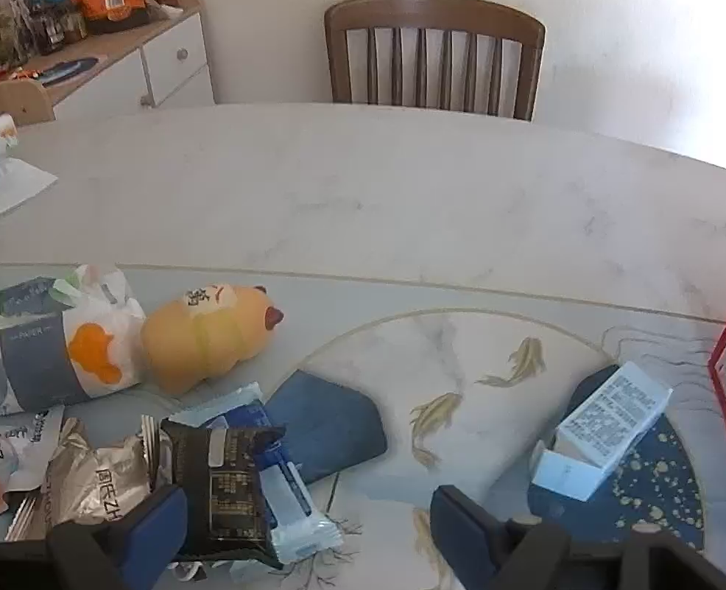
- Need depth of the surface at (138, 323) from the camera. (Unit: metres) Leave out the unit.
= 0.296
- Which of the surface at (160, 346) and the surface at (459, 292) is at the front, depth-wise?
= surface at (160, 346)
- depth check: the surface at (509, 293) vs the surface at (141, 334), which is farther
= surface at (509, 293)
- Please tell me the depth of the surface at (481, 223) as seen from the camera. (Unit: metres) Leave out the unit.
= 0.423
